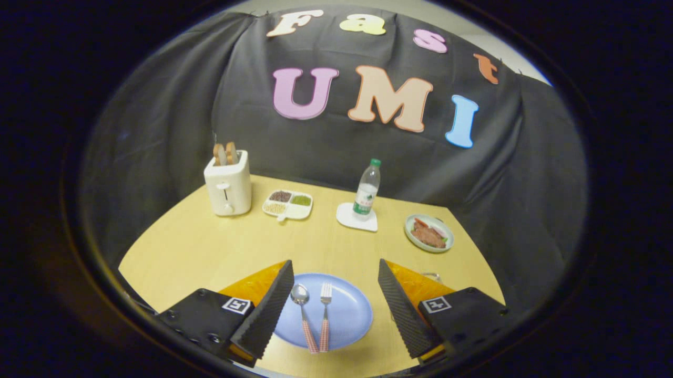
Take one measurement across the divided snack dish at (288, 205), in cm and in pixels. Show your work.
Real span ≈ 16.8 cm
Edges: (263, 204), (312, 208)
Apparent span = √((312 − 263)² + (208 − 204)²) = 49 px
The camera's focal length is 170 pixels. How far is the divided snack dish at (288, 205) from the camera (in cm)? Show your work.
Distance = focal length × real span / apparent span = 170 × 16.8 / 49 = 58.3 cm
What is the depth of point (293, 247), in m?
0.419
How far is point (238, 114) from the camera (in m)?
0.670
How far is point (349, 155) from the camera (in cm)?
74.5
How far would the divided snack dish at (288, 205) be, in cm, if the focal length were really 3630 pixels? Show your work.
Distance = focal length × real span / apparent span = 3630 × 16.8 / 49 = 1244.6 cm
